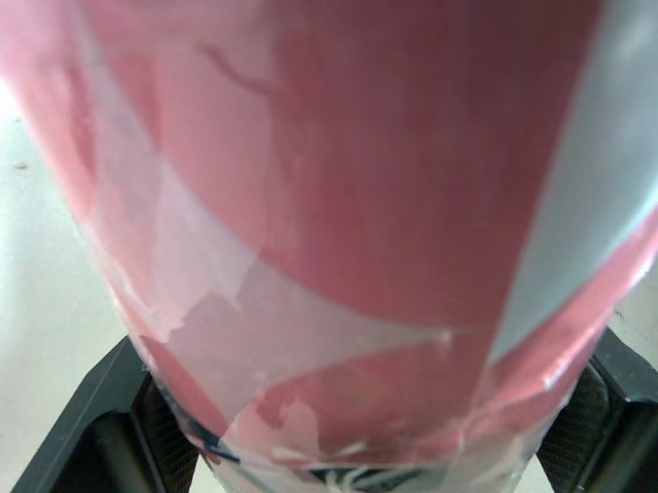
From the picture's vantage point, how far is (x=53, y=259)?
0.432ft

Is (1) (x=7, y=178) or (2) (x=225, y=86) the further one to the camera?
(1) (x=7, y=178)

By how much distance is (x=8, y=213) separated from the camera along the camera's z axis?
136 mm

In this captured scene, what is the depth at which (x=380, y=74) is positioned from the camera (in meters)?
0.049

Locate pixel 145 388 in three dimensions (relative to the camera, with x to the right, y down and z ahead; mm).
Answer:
(-29, 23, 63)

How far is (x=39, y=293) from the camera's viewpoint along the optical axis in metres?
0.130

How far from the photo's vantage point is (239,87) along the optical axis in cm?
5.2

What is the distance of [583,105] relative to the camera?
0.062 meters

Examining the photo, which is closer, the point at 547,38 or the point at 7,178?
the point at 547,38

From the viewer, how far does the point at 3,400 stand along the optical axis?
12.4cm

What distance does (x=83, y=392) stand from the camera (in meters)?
0.064

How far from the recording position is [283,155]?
0.052m

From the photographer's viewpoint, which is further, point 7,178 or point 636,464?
point 7,178

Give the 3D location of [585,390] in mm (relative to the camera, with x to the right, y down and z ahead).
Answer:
(41, 23, 63)

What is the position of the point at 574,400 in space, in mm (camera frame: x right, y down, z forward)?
(40, 25, 66)

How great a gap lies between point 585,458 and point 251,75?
77mm

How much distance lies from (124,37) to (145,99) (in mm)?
13

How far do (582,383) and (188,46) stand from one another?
7.8 cm

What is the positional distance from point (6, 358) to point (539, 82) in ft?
0.527
